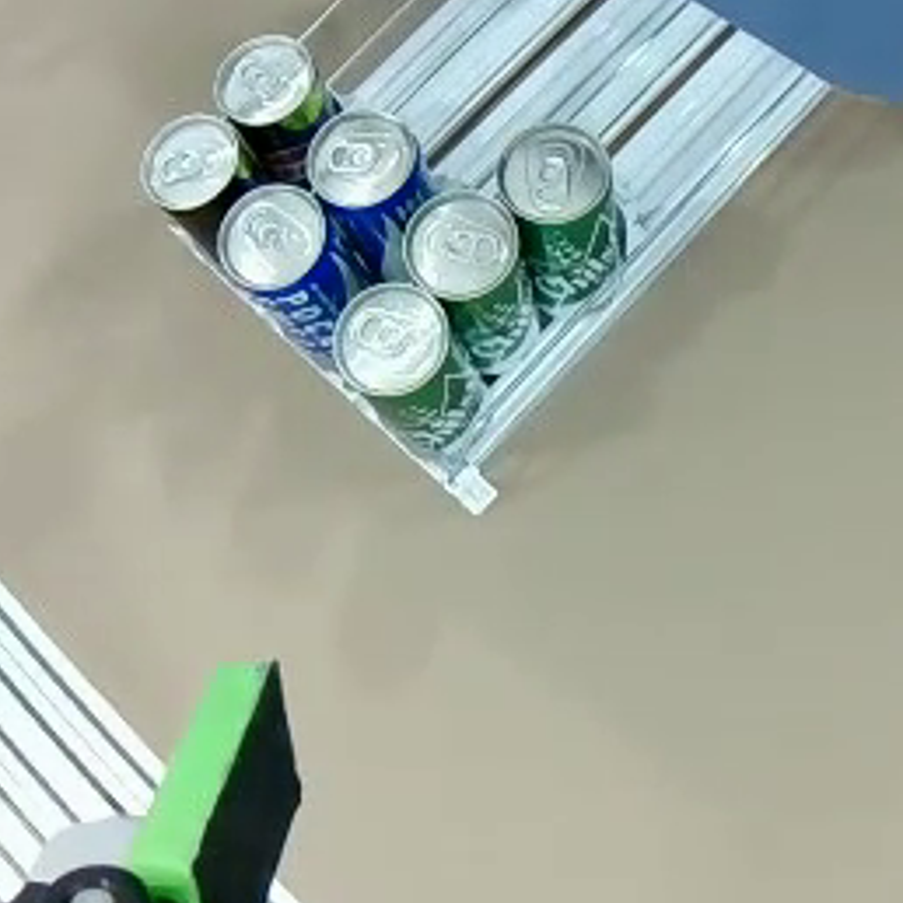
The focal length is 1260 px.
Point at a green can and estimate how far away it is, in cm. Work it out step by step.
Pixel: (558, 180)
Endpoints: (518, 230), (615, 199)
Span in the image = √((615 − 518)² + (230 − 199)²) = 102 px
True span ≈ 4.6 cm
Distance from the camera = focal length × true span ÷ span in the image = 1260 × 4.6 ÷ 102 = 56.8 cm
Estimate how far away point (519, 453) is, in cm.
66.5
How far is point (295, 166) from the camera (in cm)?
63.6
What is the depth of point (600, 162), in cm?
55.9
